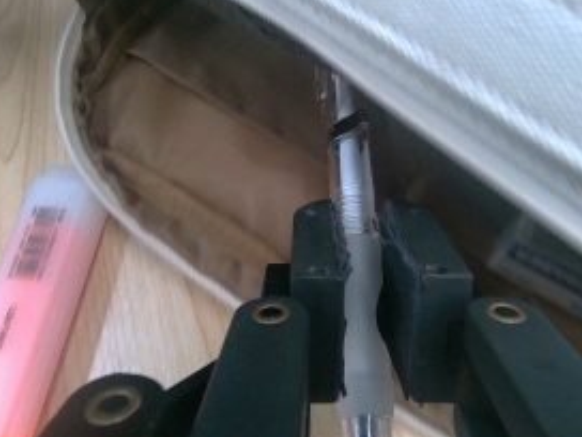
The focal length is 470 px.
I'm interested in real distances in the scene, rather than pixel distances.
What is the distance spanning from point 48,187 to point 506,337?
0.143 m

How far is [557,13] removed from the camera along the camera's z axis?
71 mm

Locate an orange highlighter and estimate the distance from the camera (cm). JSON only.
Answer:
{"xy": [26, 318], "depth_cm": 13.5}

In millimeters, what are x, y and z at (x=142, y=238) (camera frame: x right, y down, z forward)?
(-46, 6, 148)

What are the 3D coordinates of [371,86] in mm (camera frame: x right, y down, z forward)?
(13, -22, 77)

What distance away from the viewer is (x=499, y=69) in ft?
0.247

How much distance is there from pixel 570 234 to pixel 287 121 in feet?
0.333

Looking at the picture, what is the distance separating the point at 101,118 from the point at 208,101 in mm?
36

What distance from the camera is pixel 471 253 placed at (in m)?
0.115

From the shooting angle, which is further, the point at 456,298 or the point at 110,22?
the point at 110,22

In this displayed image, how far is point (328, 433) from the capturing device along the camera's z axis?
0.117 m

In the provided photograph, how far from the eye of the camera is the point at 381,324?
8.8cm

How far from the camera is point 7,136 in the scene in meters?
0.180

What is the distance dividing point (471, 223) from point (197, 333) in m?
0.085

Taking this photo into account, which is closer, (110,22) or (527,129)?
(527,129)

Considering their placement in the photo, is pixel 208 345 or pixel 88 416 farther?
pixel 208 345

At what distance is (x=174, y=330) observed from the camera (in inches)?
5.63

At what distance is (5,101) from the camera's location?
18.7 centimetres

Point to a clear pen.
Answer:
(351,202)
